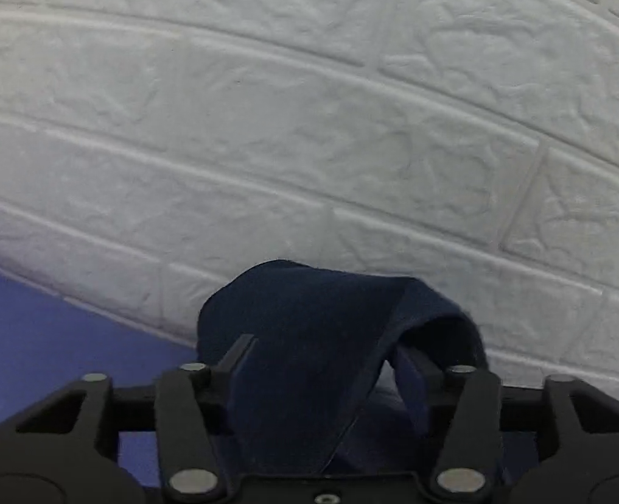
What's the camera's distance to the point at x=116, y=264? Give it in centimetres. Around 29.3 centimetres
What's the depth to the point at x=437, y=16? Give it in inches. Around 7.0 inches
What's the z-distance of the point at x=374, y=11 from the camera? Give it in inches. Around 7.2 inches
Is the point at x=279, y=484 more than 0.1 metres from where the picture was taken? No
